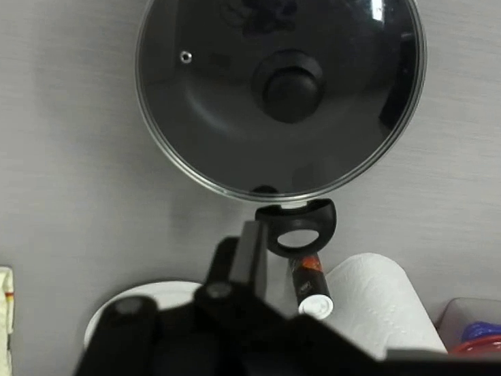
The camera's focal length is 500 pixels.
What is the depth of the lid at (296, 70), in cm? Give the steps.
Physical span ≈ 24.6 cm
Opposite edges: (135, 70), (425, 70)
Apparent span = 425 − 135 = 290 px
Depth = focal length × physical span / apparent span = 500 × 24.6 / 290 = 42.4 cm
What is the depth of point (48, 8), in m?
0.476
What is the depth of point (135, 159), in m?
0.569
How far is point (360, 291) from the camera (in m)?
0.645
